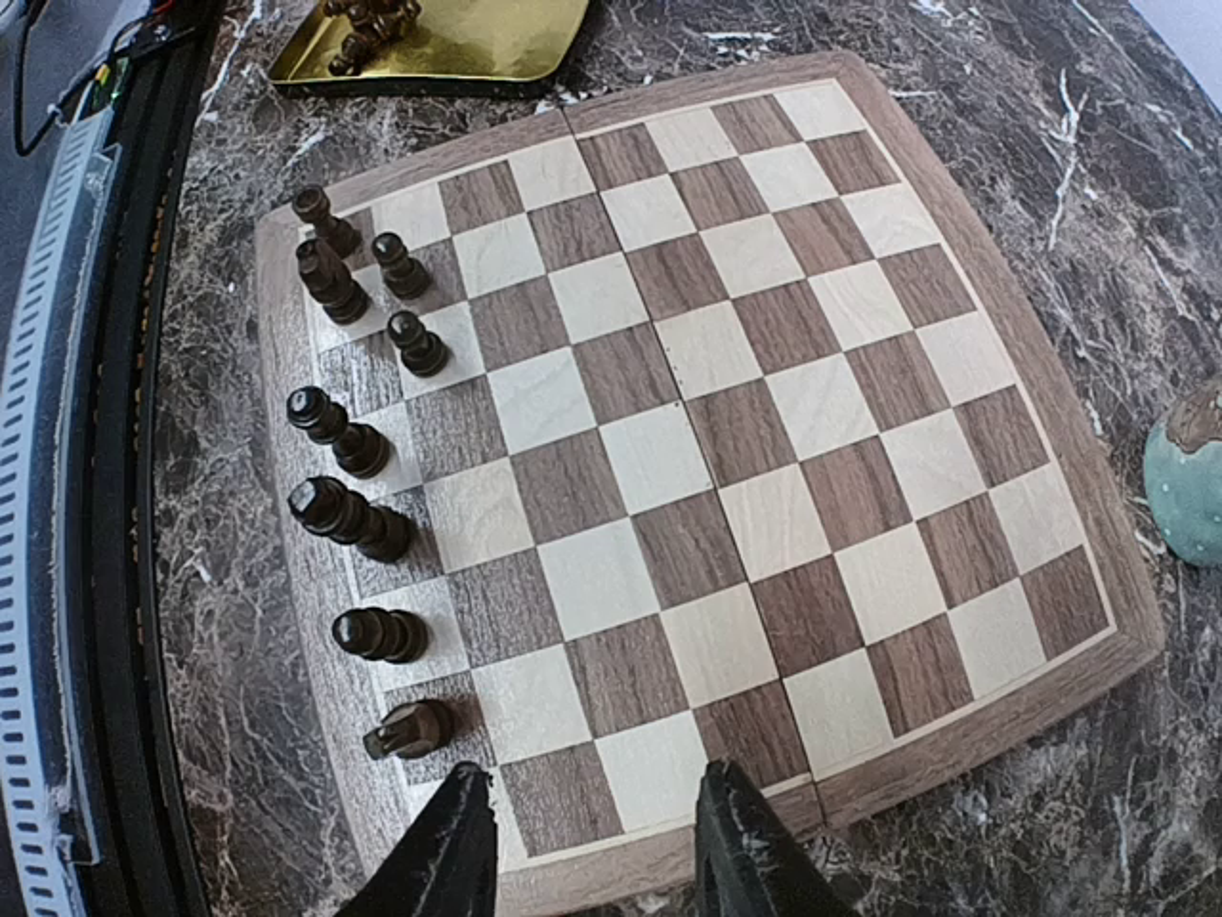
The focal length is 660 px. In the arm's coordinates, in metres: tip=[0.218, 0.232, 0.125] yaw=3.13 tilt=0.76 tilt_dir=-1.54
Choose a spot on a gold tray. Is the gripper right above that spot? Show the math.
Gold tray: pixel (468, 46)
Going straight down, the gripper lands at: (609, 734)
Error right in the image ≈ -0.072 m
Error up in the image ≈ 0.326 m
Image right, in the arm's axes = (cos(yaw), sin(yaw)) = (cos(3.13), sin(3.13)) = (-1.000, 0.012)
Image up, in the arm's axes = (-sin(yaw), cos(yaw)) = (-0.012, -1.000)
Move = error right × image right + error up × image up = -0.072 × (-1.000, 0.012) + 0.326 × (-0.012, -1.000) = (0.068, -0.327) m
New position = tip + move = (0.218, 0.232) + (0.068, -0.327) = (0.286, -0.095) m
Distance to move = √(0.068² + (-0.327)²) = 0.334 m
Lined up (within 0.02 m)? 0.334 ≥ 0.02, so no
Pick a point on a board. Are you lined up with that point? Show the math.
Board: pixel (749, 472)
Going straight down, the gripper lands at: (609, 734)
Error right in the image ≈ 0.044 m
Error up in the image ≈ 0.079 m
Image right, in the arm's axes = (cos(yaw), sin(yaw)) = (cos(3.13), sin(3.13)) = (-1.000, 0.012)
Image up, in the arm's axes = (-sin(yaw), cos(yaw)) = (-0.012, -1.000)
Move = error right × image right + error up × image up = 0.044 × (-1.000, 0.012) + 0.079 × (-0.012, -1.000) = (-0.045, -0.078) m
New position = tip + move = (0.218, 0.232) + (-0.045, -0.078) = (0.173, 0.154) m
Distance to move = √((-0.045)² + (-0.078)²) = 0.090 m
Lined up (within 0.02 m)? 0.090 ≥ 0.02, so no
